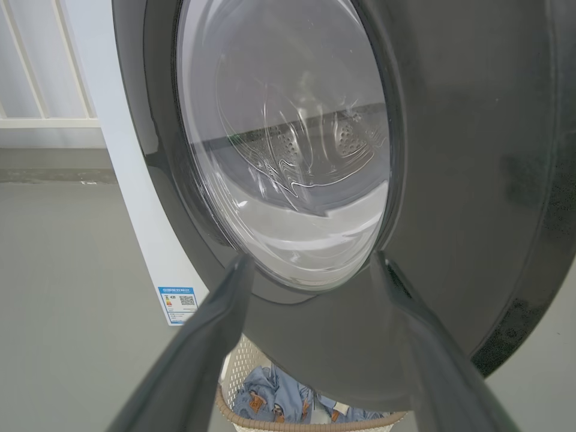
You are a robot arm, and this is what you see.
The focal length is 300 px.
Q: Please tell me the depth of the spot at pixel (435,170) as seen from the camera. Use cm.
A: Around 12.4 cm.
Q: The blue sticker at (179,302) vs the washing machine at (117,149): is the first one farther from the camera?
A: Yes.
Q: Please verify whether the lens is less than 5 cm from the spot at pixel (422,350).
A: No.
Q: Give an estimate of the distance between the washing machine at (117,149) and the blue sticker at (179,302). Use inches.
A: Around 12.3 in.
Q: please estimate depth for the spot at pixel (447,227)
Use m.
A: Around 0.127 m.
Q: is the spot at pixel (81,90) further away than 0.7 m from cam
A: Yes.
